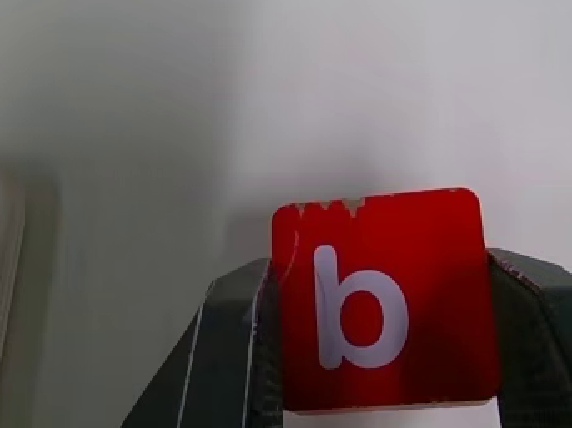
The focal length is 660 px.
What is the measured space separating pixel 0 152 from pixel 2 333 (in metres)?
0.038

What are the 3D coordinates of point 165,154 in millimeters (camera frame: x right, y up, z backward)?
(-25, 12, -140)

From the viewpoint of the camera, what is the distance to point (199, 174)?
0.456ft

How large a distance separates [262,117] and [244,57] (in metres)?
0.015

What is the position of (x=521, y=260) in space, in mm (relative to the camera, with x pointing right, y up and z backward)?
(32, -6, -89)

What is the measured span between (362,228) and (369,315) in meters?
0.013

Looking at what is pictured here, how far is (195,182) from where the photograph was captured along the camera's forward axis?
13.8 centimetres

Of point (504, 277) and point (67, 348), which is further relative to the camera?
point (67, 348)

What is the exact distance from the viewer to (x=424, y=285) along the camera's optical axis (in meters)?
0.091

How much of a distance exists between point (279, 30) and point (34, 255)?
0.072m

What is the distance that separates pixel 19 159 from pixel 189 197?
0.036m

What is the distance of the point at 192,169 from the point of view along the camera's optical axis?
0.139 metres

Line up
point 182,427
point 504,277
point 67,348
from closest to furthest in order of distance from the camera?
point 182,427 → point 504,277 → point 67,348

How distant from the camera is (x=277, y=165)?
0.460 ft

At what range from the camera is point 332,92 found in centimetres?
14.6

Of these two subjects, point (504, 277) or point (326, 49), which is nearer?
point (504, 277)

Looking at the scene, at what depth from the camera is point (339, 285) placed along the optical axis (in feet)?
0.307

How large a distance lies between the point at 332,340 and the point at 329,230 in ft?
0.053

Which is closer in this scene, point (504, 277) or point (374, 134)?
point (504, 277)

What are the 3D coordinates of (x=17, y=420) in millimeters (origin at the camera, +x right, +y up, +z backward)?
(-50, -38, -121)

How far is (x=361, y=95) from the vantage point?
14.6 centimetres

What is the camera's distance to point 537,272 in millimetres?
82

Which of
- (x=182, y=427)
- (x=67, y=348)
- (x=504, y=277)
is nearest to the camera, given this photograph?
(x=182, y=427)
